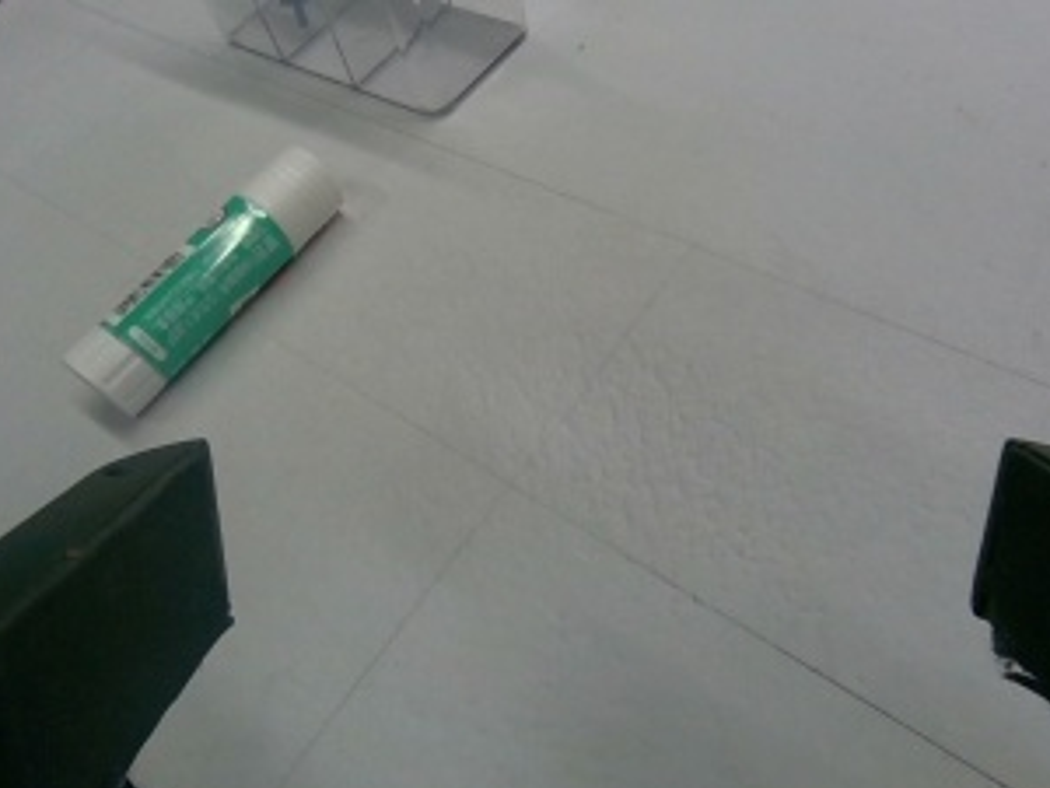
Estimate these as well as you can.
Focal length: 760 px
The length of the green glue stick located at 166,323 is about 9.5 cm.
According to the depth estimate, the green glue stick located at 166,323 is 21.8 cm from the camera.
